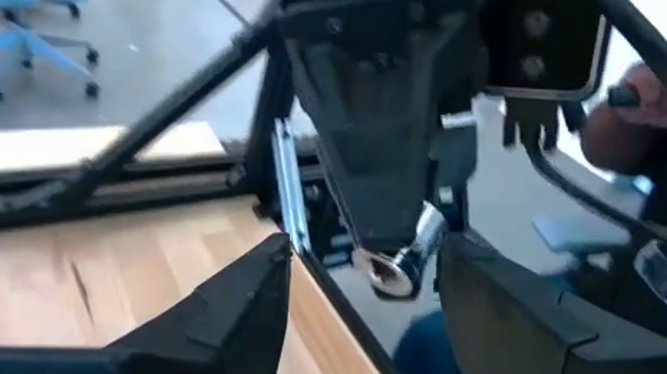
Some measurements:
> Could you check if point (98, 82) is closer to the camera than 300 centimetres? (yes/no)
yes
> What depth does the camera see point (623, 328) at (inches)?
2.5 inches
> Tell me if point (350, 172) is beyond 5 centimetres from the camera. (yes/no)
yes
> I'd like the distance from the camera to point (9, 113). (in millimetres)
1870 millimetres
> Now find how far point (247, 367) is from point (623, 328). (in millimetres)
53 millimetres
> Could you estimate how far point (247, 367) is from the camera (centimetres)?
6.8 centimetres
